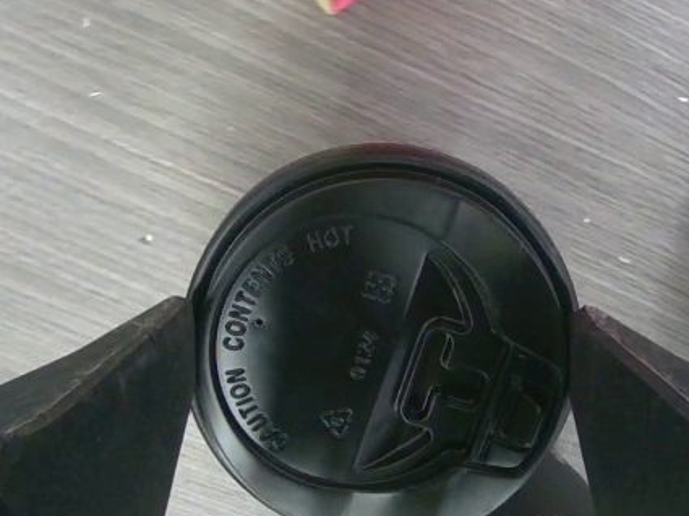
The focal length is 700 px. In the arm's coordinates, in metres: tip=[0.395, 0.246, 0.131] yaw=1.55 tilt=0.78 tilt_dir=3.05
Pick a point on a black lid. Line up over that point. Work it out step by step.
Black lid: at (385, 292)
Where the gripper would land: (379, 320)
Gap right in the image ≈ 0.001 m
Gap up in the image ≈ 0.007 m
Image right, in the arm's axes = (cos(yaw), sin(yaw)) = (cos(1.55), sin(1.55)) = (0.021, 1.000)
Image up, in the arm's axes = (-sin(yaw), cos(yaw)) = (-1.000, 0.021)
Move = gap right * image right + gap up * image up = 0.001 * (0.021, 1.000) + 0.007 * (-1.000, 0.021) = (-0.007, 0.001) m
Goal = tip + move = (0.395, 0.246) + (-0.007, 0.001) = (0.388, 0.247) m
Distance to move = sqrt((-0.007)^2 + 0.001^2) = 0.007 m
Lined up already (within 0.02 m)? 0.007 < 0.02, so yes
